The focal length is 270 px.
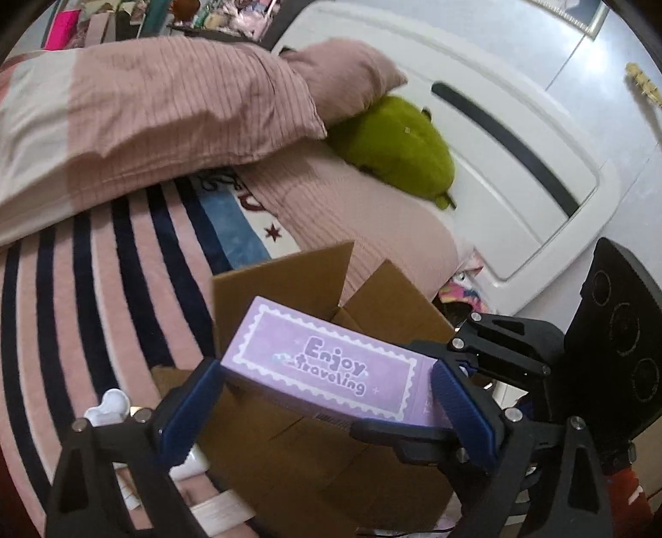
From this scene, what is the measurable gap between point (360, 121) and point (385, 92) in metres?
0.106

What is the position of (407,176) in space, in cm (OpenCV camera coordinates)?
(17.7, -21.6, 56.8)

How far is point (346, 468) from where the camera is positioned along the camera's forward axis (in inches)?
9.20

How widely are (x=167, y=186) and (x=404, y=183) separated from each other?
510 mm

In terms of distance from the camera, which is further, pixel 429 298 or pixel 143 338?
pixel 429 298

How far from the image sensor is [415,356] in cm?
10.7

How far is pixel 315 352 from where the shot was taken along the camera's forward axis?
0.101 m

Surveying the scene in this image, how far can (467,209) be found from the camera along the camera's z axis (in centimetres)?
63.6

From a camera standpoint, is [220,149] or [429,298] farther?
[429,298]

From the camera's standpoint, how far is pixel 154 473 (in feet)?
0.130

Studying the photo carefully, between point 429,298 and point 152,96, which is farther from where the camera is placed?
point 429,298

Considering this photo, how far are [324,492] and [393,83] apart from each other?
0.768 m

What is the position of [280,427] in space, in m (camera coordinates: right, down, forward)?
(-0.054, 0.169, 0.242)

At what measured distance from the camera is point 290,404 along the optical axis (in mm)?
101

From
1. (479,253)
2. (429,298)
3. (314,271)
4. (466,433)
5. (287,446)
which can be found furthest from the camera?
(479,253)

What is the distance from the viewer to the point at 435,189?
58.2cm

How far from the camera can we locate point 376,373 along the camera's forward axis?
100 millimetres

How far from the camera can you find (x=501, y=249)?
1.944 feet

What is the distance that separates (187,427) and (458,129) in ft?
2.654

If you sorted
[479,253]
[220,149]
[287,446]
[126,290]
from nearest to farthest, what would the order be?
[287,446]
[126,290]
[220,149]
[479,253]

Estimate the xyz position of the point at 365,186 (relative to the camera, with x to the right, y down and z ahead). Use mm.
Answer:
(77, -183, 559)

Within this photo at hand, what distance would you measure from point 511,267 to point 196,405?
0.730 metres

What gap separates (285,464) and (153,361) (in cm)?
17.8
